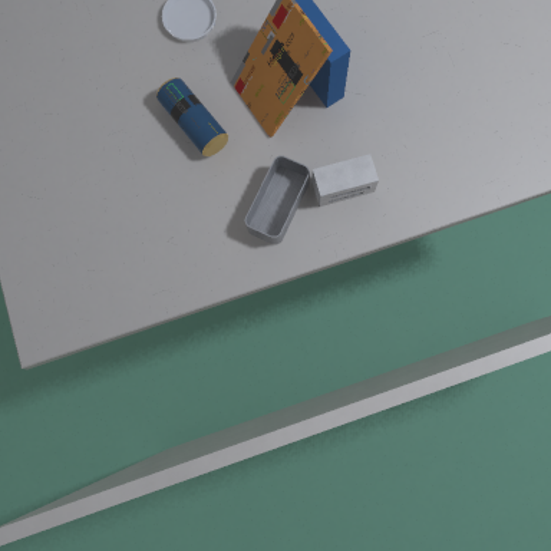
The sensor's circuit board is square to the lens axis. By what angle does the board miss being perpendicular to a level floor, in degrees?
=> 80°.
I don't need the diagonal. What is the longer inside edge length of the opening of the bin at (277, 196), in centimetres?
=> 12.5 centimeters.
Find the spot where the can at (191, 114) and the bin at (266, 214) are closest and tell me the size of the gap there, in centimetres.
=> 8.9 centimeters.
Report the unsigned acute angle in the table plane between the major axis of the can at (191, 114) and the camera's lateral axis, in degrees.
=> 51°.
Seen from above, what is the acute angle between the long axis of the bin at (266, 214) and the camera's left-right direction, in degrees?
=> 65°.
